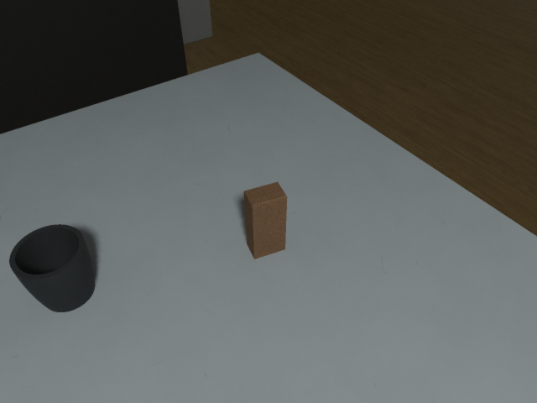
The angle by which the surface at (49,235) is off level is 89 degrees.
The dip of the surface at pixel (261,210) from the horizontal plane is 90 degrees.
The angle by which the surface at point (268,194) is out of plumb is 90 degrees.
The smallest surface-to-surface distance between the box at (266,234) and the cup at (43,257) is 112 millimeters.
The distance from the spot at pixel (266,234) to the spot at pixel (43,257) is 160 millimeters.
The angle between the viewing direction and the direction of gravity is 46 degrees.
